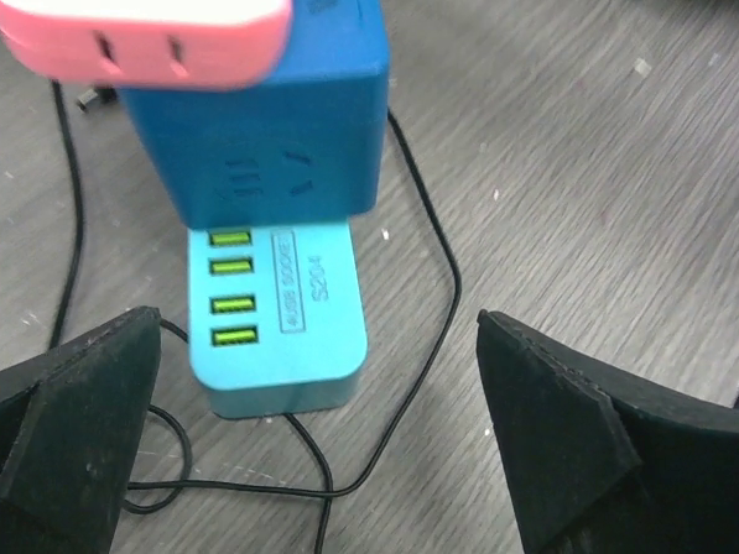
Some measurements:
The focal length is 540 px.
lateral correction for the pink adapter at x=118, y=22 ... 0.03m left.
L/R of the teal power strip at x=279, y=334 w.r.t. gripper ... Left.
